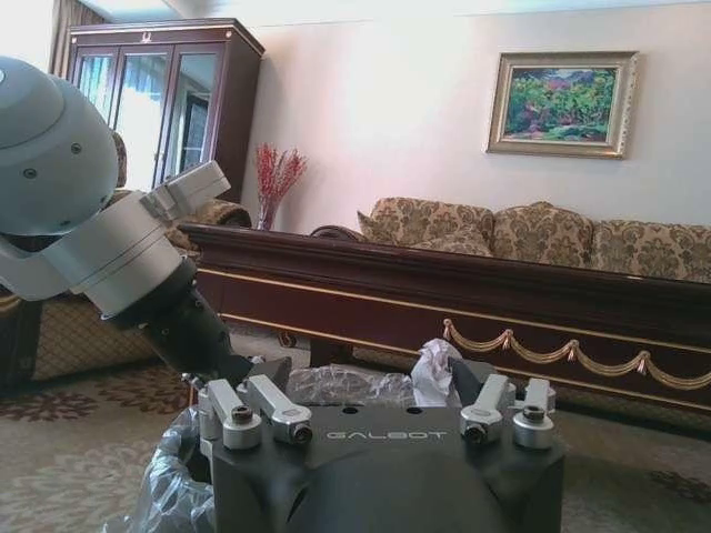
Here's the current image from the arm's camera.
Q: Out of the surface at (612, 466) and the surface at (597, 239), which is closer in?
A: The surface at (612, 466) is closer.
Q: quick q: the surface at (52, 480) farther from cam than the surface at (661, 193)?
A: no
Q: Which of the surface at (429, 275) and the surface at (303, 118) is at the front, depth-wise?
A: The surface at (429, 275) is closer.
Q: How far is the surface at (52, 480) away from the surface at (494, 214)?
A: Approximately 2.41 metres.
Q: Is the surface at (494, 214) less than 6 metres away from where the picture was taken?
A: yes
